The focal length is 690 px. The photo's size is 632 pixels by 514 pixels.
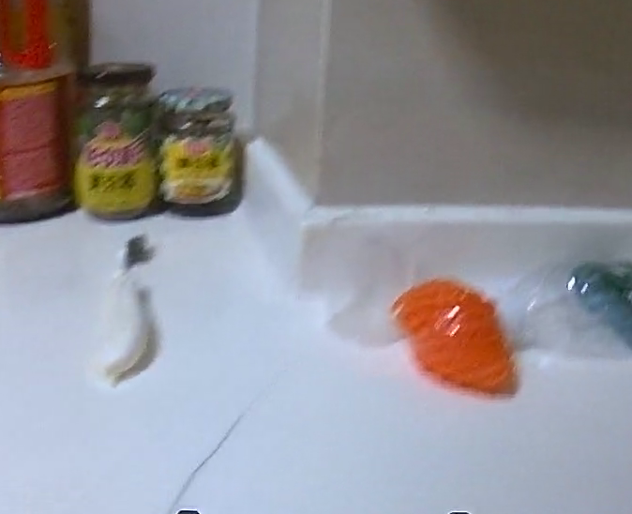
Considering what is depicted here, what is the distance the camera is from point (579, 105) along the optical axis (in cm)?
45.6

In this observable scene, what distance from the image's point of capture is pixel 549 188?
0.477 m

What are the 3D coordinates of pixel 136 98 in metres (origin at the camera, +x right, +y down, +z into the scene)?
(-0.139, -0.126, 0.533)

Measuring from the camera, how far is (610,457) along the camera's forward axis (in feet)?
1.041

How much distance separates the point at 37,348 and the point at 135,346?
0.064 meters

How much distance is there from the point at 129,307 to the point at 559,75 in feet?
1.024

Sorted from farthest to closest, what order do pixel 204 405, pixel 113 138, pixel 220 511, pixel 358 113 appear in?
pixel 113 138
pixel 358 113
pixel 204 405
pixel 220 511

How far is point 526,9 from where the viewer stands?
1.372 ft

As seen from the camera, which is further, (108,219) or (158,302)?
(108,219)

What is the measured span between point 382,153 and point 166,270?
0.168m

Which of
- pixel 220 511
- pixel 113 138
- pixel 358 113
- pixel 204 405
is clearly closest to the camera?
pixel 220 511

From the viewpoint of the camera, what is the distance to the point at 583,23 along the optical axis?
432 mm

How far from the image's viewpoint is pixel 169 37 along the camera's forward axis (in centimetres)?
58.7

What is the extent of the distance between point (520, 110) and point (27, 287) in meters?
0.348

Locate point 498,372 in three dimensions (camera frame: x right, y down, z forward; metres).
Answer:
(0.095, 0.059, 0.354)

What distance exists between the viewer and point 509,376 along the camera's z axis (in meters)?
0.357

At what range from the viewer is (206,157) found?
56.0 centimetres

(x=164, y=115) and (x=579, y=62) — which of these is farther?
(x=164, y=115)

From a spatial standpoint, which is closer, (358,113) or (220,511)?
(220,511)

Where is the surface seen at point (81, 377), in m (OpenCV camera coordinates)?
(-0.125, 0.062, 0.357)

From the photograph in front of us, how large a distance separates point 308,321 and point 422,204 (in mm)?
109

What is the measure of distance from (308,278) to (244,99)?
0.251 metres

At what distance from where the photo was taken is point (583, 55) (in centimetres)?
44.1
